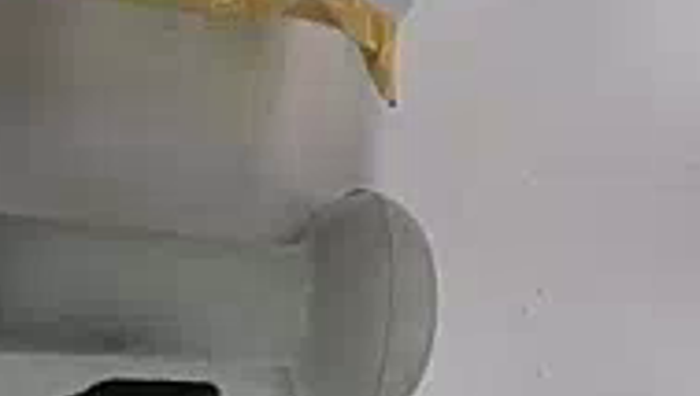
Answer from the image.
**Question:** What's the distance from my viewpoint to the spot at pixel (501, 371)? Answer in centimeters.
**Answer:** 33.8

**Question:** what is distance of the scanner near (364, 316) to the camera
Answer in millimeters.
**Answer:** 211

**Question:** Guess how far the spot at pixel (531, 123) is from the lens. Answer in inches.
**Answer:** 14.1

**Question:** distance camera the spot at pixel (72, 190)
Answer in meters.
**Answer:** 0.235

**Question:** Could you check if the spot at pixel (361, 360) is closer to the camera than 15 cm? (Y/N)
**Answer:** N

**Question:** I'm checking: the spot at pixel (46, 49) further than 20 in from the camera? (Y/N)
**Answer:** N

